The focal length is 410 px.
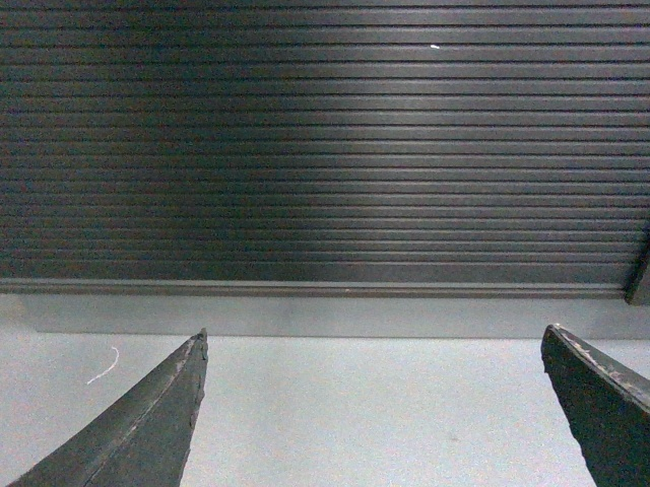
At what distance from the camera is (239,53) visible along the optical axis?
590 mm

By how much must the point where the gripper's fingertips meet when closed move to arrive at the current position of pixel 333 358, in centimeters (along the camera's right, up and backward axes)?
(-0.9, -22.6, -83.8)

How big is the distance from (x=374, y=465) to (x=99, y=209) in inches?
25.49

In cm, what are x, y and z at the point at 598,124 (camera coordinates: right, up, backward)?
(41.3, 19.8, -63.3)

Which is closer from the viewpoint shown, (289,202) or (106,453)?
(106,453)

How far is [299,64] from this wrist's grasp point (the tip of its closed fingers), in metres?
0.581

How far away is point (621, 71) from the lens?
59.6cm

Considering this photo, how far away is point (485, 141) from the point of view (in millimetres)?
648

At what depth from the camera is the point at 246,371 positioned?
89.9cm

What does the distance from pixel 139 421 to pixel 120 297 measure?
0.834 m

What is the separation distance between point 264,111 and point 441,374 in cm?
65.5

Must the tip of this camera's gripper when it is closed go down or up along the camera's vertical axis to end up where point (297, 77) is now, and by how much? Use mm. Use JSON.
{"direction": "up", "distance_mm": 283}

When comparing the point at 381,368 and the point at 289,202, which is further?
the point at 381,368

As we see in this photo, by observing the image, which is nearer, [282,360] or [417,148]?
[417,148]

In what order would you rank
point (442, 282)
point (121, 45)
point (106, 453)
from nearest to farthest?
point (106, 453) < point (121, 45) < point (442, 282)

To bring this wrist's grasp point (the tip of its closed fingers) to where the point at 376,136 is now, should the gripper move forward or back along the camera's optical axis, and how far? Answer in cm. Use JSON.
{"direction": "forward", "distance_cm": 54.3}

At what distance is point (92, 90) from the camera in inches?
24.23

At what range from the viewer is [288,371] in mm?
899

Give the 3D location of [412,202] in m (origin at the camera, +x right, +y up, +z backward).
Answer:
(0.136, 0.084, -0.702)

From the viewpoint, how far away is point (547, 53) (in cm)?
58.5

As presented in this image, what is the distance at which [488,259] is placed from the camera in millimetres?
749

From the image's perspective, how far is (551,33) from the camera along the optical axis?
0.574m

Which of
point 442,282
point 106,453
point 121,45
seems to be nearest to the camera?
point 106,453

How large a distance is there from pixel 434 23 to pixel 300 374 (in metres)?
0.707

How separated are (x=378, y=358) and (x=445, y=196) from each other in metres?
0.430

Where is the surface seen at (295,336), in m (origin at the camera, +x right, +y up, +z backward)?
(-0.092, -0.203, -0.971)

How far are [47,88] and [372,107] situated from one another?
19.49 inches
